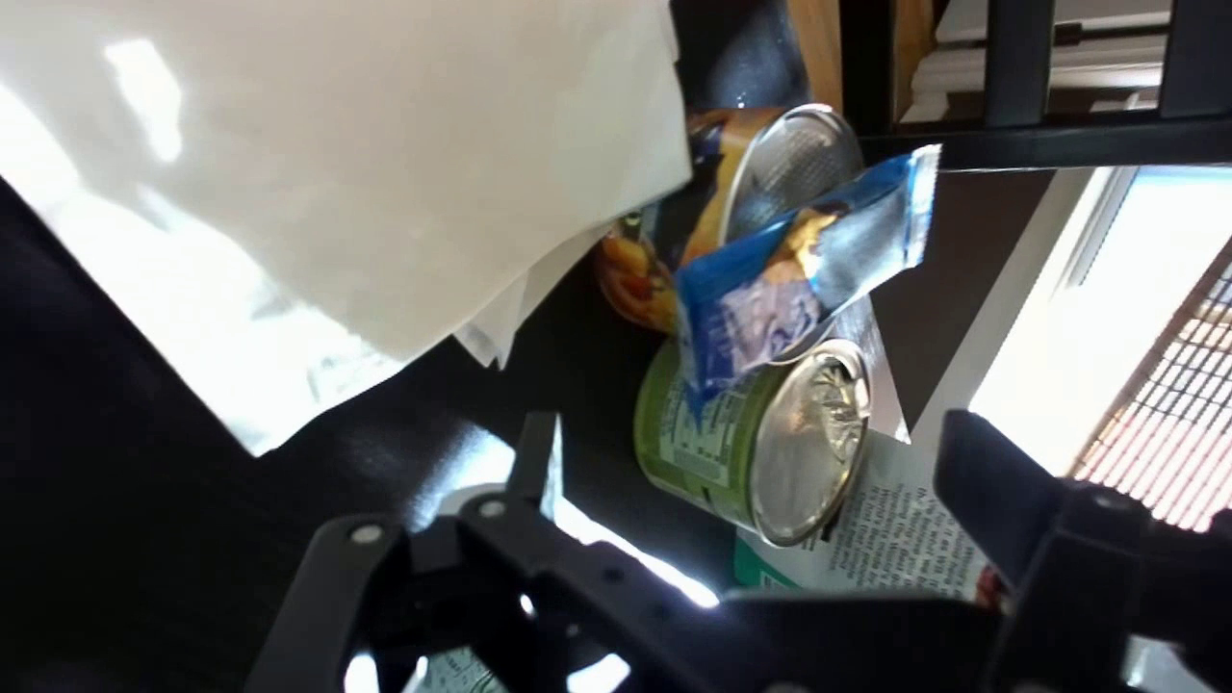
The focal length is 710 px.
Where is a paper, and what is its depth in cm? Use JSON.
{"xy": [433, 144], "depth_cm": 19.3}
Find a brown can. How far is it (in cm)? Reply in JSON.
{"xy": [794, 159], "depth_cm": 22.3}
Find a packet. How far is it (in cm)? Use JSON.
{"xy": [799, 280], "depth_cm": 21.6}
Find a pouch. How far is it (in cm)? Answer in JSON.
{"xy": [900, 539], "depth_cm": 30.0}
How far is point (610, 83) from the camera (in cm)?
21.1
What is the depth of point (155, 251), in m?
0.158
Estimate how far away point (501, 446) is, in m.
0.245
